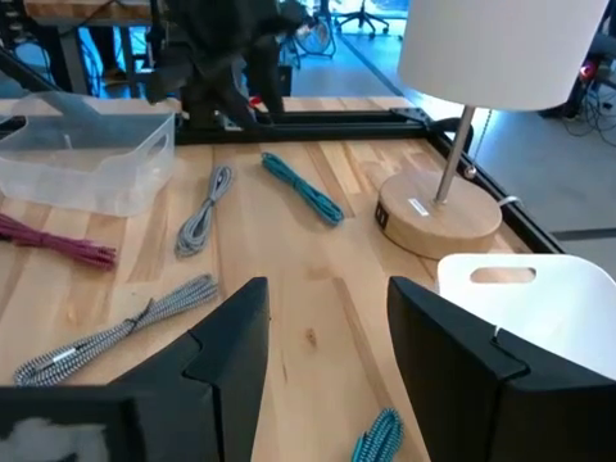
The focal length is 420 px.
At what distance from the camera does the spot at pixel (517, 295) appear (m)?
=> 0.358
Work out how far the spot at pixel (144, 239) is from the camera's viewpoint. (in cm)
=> 44.0
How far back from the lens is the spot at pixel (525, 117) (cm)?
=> 317.3
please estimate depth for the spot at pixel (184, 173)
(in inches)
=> 21.6
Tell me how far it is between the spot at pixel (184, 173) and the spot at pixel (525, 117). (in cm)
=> 328.3
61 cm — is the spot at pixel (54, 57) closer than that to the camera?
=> no
